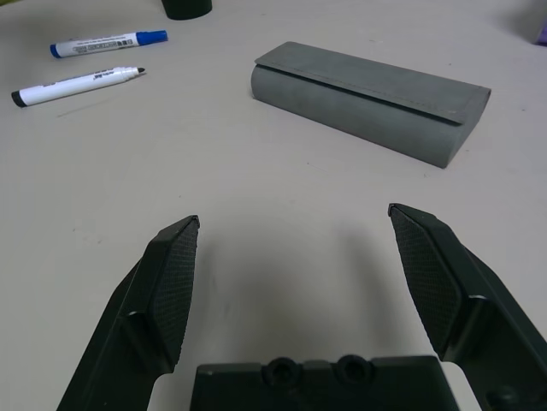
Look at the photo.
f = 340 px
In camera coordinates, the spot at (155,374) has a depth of 3.5 in.
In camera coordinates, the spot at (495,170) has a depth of 8.0 in.
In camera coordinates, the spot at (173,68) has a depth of 12.8 in.
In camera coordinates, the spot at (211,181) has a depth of 8.3 in.
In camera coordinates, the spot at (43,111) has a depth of 11.0 in.
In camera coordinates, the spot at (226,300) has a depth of 6.1 in.
